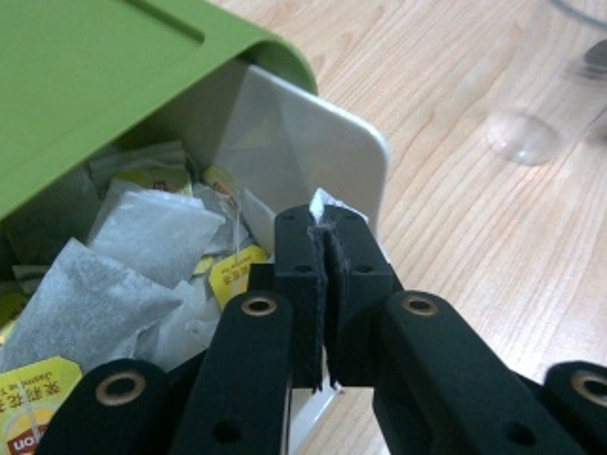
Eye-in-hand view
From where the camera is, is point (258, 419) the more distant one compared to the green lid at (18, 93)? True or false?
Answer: false
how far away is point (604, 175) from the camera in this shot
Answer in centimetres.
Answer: 25.9 centimetres
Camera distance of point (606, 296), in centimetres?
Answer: 21.7 centimetres
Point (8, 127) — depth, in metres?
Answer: 0.097 metres
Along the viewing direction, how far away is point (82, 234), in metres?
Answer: 0.154 metres
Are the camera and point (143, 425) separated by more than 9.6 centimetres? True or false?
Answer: false
